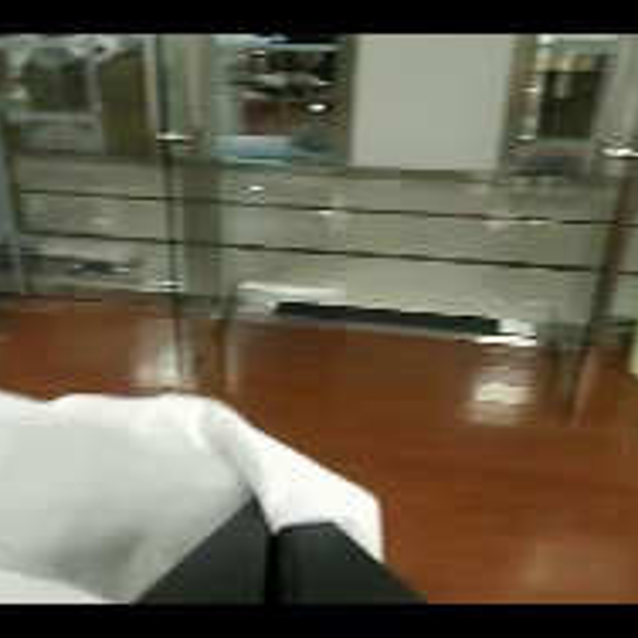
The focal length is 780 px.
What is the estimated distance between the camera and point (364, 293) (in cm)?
138.7

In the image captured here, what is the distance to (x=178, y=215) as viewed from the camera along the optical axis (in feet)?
4.438

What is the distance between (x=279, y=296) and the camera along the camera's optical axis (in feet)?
4.605

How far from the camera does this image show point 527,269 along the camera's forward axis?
1.320m

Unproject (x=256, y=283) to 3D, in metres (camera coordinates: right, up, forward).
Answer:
(-0.114, 0.064, 1.406)

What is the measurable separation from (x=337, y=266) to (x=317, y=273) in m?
0.039

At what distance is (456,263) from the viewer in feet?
4.376

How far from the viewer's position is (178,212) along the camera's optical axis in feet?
4.423

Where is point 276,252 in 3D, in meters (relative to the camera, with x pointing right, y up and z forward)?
(-0.075, 0.116, 1.372)

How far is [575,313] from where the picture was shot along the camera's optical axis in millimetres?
1339

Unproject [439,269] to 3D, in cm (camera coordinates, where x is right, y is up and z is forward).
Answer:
(20.4, 8.3, 134.3)

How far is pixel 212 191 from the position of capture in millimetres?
1327

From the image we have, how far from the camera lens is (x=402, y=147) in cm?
125.0
